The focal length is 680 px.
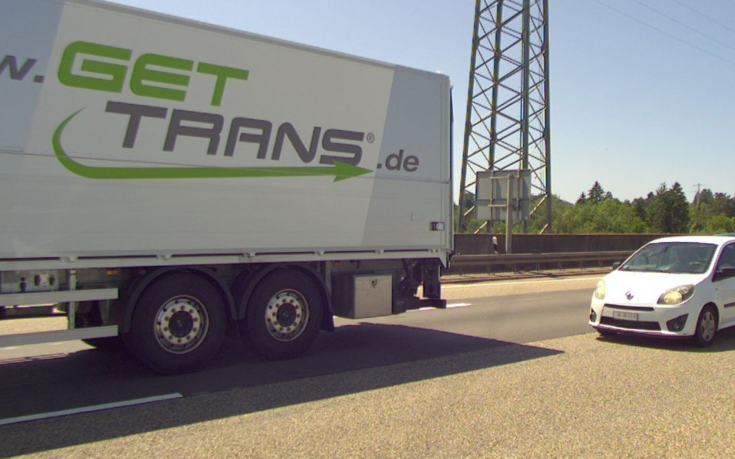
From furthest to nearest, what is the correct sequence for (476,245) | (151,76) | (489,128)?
(489,128) → (476,245) → (151,76)

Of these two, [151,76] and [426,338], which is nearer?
[151,76]

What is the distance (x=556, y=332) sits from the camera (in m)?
10.2

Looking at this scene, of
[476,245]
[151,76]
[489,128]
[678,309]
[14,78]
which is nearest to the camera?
[14,78]

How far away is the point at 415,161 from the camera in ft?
30.2

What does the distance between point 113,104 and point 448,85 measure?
15.6 ft

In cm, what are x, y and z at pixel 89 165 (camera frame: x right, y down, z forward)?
(-265, -59, 659)

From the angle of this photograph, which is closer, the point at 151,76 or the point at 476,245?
the point at 151,76

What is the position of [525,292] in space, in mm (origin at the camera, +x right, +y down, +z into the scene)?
(3969, 1513, 16882)

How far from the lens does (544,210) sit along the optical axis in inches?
2452

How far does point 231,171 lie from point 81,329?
2474 mm

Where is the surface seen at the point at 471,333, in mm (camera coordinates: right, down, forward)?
(1550, 1486, 10055)

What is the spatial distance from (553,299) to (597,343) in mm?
5928

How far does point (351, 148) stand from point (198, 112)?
205 cm

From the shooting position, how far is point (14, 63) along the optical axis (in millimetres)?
6183

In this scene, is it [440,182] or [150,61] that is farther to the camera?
[440,182]

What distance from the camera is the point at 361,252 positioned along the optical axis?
868 cm

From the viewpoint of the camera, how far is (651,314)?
8893mm

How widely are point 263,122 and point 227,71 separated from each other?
66cm

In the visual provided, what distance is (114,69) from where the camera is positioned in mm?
6707

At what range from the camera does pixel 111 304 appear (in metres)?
7.16

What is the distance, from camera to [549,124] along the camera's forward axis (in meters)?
61.8

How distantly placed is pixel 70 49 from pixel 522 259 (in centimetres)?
1844
